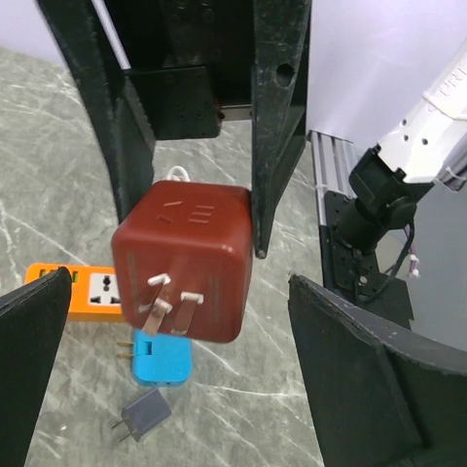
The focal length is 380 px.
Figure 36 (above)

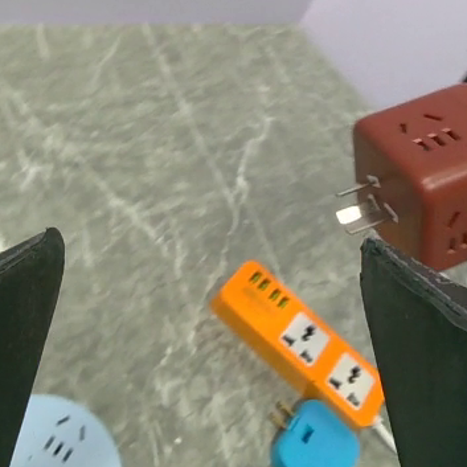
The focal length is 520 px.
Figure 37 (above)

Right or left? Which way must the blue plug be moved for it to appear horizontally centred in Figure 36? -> right
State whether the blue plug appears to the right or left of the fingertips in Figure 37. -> right
